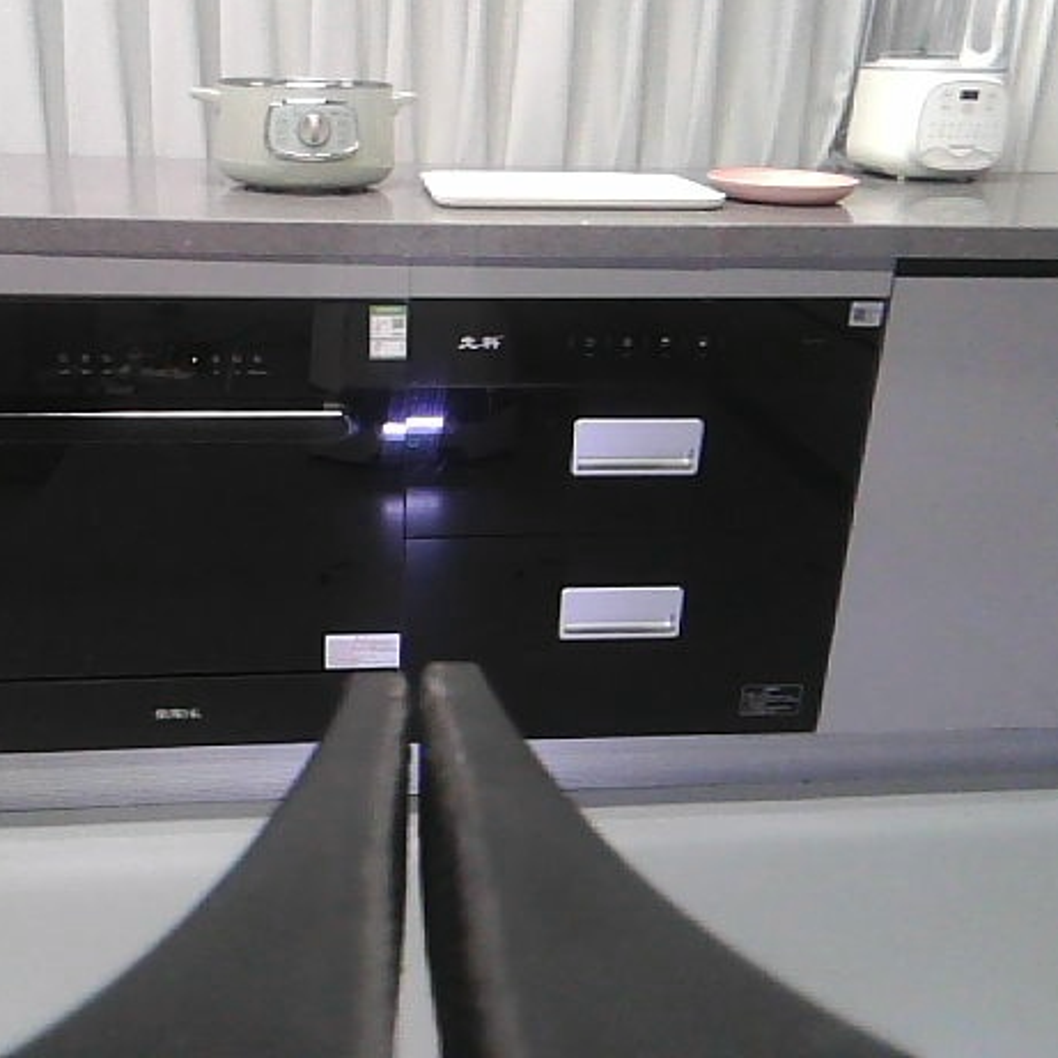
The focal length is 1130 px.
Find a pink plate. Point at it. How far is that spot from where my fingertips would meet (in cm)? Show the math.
Where the fingertips would meet: pixel (406, 743), depth ≈ 12.0 cm
Pink plate: pixel (749, 184), depth ≈ 148.8 cm
Ahead = object depth − fingertip depth = 148.8 − 12.0 = 136.8 cm
Right of the fingertips ≈ 45.1 cm
Down from the fingertips ≈ -39.1 cm
Distance = √(ahead² + right² + down²) = √(136.8² + 45.1² + (-39.1)²) = 149.3 cm
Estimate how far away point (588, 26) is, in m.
1.865
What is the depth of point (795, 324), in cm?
139.6
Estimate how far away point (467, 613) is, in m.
1.505
